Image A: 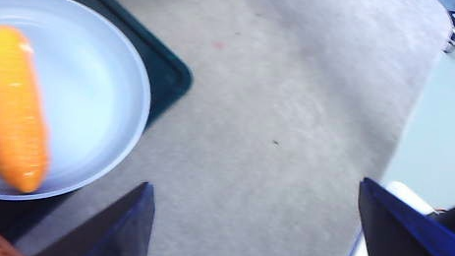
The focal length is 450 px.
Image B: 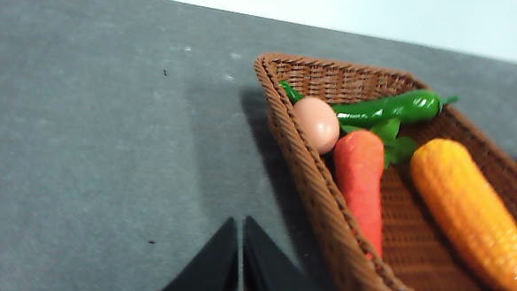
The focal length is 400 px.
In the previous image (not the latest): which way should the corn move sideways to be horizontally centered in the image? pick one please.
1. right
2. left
1. right
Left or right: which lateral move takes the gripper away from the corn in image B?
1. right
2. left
2. left
